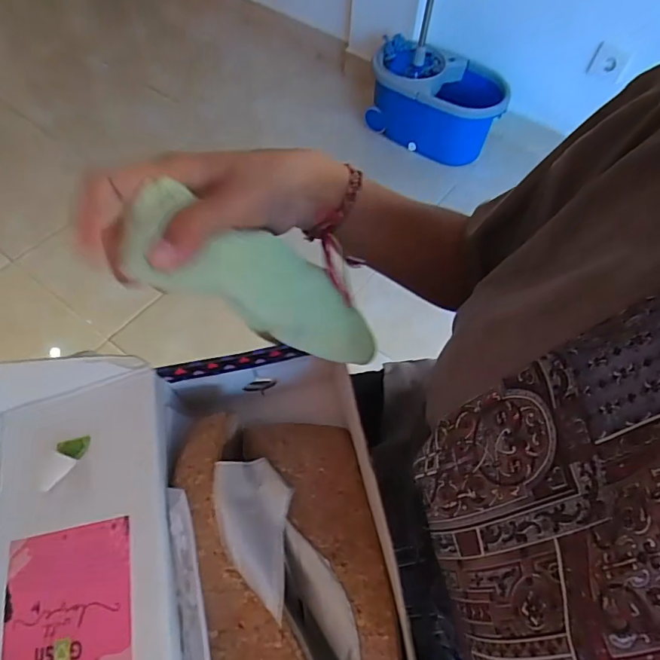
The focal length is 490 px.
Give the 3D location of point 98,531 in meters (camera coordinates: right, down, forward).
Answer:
(-0.151, 0.131, 0.318)

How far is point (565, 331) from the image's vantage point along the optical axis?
0.22 meters

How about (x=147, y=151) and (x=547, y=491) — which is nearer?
(x=547, y=491)

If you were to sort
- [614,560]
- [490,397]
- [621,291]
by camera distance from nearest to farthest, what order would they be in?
[614,560] < [621,291] < [490,397]

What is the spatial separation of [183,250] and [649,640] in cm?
26.3

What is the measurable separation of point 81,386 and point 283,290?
17.4 cm

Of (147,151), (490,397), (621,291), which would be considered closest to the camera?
(621,291)

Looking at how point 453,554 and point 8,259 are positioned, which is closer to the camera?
point 453,554

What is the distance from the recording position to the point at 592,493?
0.21 meters

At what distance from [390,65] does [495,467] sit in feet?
5.43

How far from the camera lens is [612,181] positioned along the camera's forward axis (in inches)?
9.41

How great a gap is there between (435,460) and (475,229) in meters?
0.19

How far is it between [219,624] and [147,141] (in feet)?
6.02

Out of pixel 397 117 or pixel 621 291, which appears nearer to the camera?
pixel 621 291

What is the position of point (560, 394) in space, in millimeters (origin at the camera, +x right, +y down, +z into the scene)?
(106, 30, 225)

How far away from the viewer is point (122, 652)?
0.946 ft

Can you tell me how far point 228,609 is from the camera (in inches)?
12.44

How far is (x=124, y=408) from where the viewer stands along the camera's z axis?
0.34 meters

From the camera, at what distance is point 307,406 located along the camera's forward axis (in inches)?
17.39

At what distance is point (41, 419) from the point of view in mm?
359

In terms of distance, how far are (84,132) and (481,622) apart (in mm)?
1930

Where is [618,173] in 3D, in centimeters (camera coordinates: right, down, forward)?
(14.0, -7.6, 23.7)

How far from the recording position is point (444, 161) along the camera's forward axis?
174.6 cm
